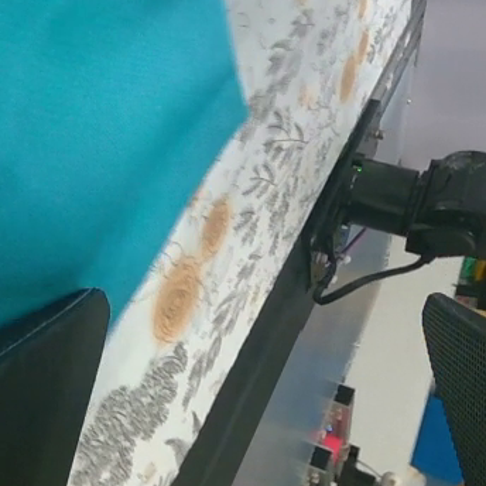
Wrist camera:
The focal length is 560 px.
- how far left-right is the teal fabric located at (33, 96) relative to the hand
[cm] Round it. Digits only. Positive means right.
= -5
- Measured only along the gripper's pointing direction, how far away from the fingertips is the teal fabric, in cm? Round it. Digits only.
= 2
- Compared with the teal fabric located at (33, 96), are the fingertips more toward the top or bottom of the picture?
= bottom
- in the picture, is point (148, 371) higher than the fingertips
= no
